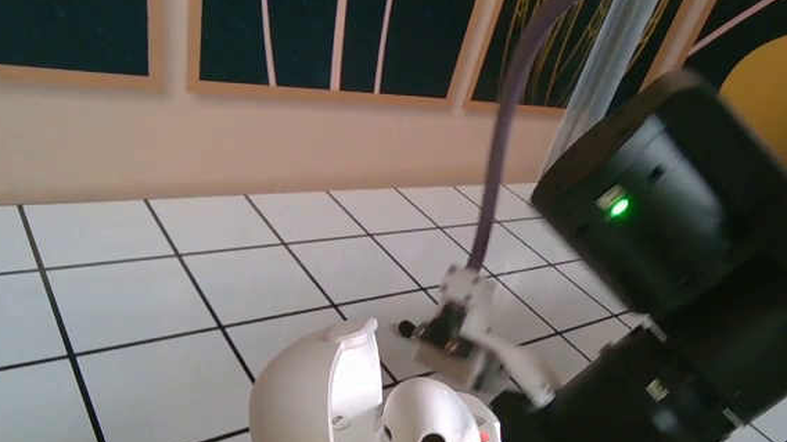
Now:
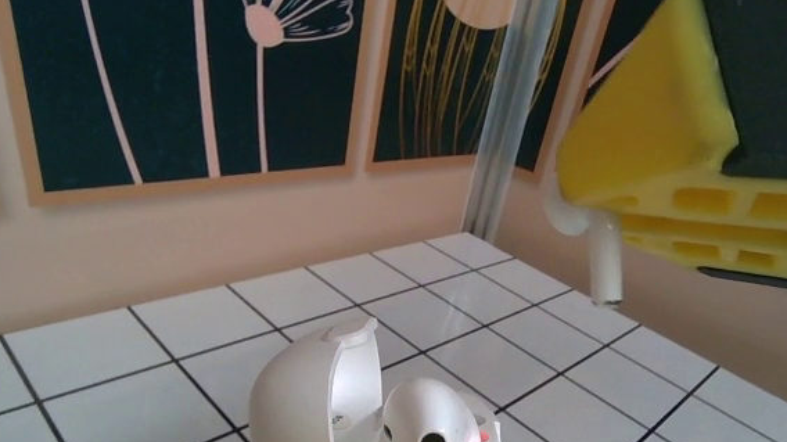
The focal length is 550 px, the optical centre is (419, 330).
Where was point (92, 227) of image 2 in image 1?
[229, 118]
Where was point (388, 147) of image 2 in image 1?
[487, 88]
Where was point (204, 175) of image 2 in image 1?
[326, 87]
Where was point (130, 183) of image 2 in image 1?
[266, 84]
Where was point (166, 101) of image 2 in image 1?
[308, 14]
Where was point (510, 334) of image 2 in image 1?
[574, 276]
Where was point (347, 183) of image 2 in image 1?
[444, 116]
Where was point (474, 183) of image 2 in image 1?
[559, 136]
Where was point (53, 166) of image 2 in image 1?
[210, 58]
